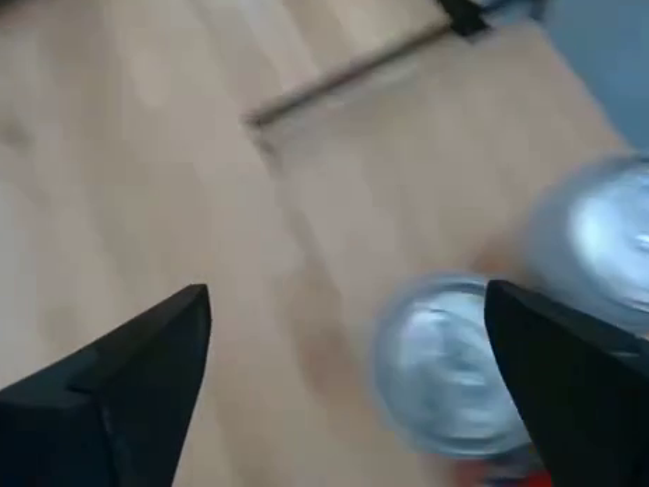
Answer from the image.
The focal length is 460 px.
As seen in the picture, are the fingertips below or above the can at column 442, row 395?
above
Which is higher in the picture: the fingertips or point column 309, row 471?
the fingertips
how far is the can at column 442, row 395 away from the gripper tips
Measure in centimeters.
approximately 5.9 centimeters
